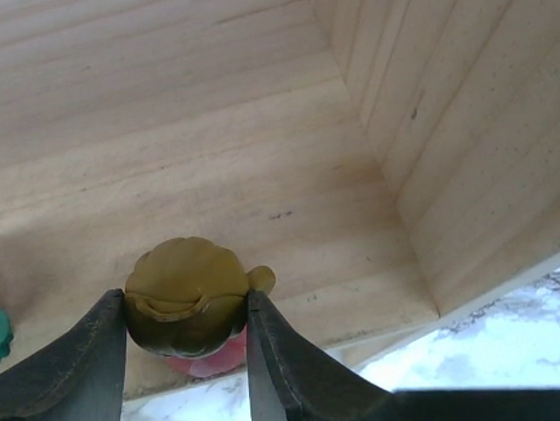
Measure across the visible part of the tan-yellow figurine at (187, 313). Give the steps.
Real size ≈ 3.2 cm
Edges: (169, 355), (218, 246)
Size in the image = √((218 - 169)² + (355 - 246)²) = 120 px
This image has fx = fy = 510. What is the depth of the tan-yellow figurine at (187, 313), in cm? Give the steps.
Distance = focal length × real size / size in the image = 510 × 3.2 / 120 = 13.6 cm
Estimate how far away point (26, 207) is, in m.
0.202
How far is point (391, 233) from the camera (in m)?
0.182
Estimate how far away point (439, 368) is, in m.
0.365
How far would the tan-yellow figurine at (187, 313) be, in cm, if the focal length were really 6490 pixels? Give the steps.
Distance = focal length × real size / size in the image = 6490 × 3.2 / 120 = 173.1 cm
